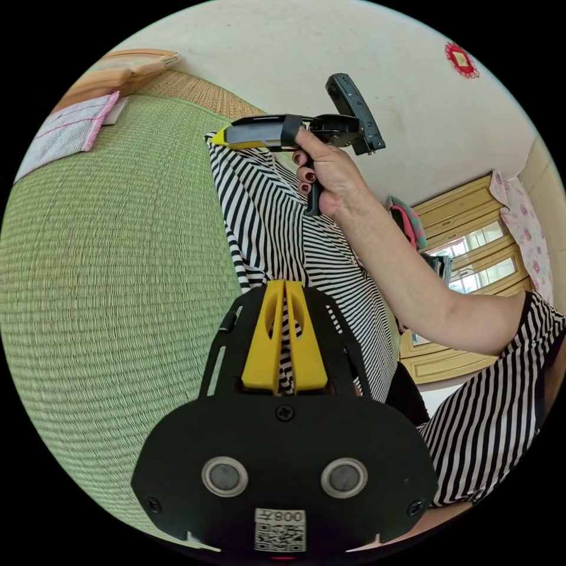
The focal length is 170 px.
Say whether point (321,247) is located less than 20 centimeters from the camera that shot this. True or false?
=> False.
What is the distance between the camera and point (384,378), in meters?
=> The camera is 0.477 meters from point (384,378).
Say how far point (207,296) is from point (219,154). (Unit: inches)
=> Around 9.3 inches.
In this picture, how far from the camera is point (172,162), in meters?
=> 0.159 meters, roughly.
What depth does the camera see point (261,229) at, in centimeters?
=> Close to 23.9 centimeters.
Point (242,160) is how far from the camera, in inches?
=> 10.1 inches.
